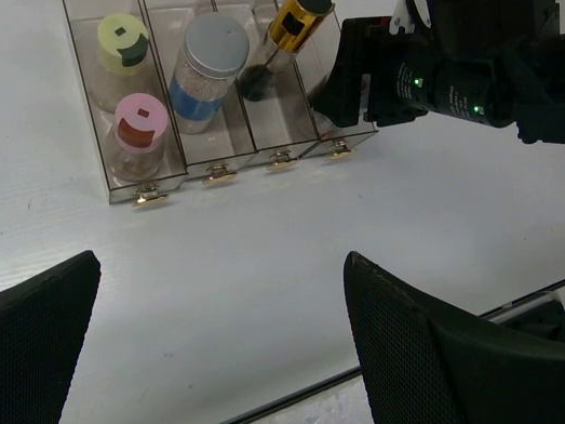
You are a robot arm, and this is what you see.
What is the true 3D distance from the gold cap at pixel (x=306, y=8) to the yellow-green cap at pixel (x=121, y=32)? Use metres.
0.169 metres.
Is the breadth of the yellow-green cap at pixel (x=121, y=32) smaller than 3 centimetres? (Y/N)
N.
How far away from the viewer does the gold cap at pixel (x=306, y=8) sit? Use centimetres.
37.6 centimetres.
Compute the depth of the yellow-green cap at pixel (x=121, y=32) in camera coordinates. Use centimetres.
38.8 centimetres.
